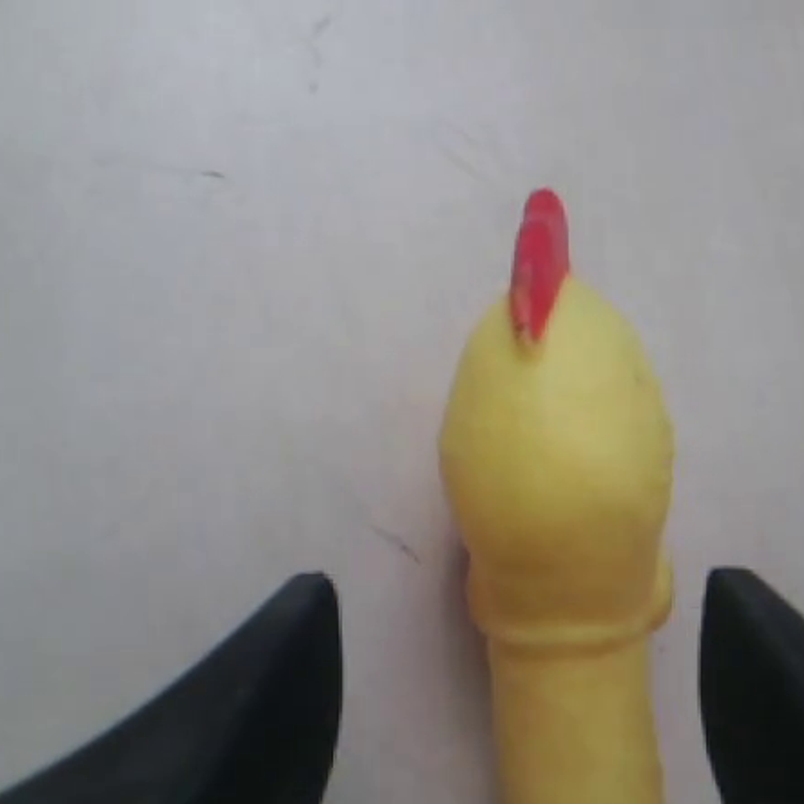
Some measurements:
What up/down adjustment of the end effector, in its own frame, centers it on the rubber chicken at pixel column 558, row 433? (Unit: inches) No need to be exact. 1 in up.
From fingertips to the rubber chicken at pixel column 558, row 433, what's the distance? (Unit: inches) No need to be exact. Approximately 1 in.
